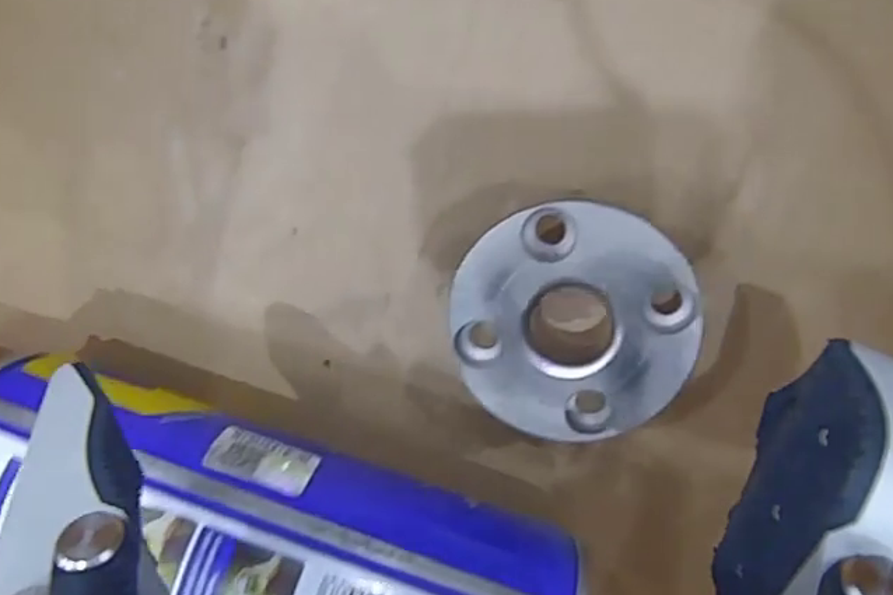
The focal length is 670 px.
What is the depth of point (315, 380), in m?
0.19
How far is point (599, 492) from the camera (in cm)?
18.3
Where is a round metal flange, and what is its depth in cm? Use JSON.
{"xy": [574, 305], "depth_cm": 15.1}
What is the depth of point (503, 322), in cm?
14.7
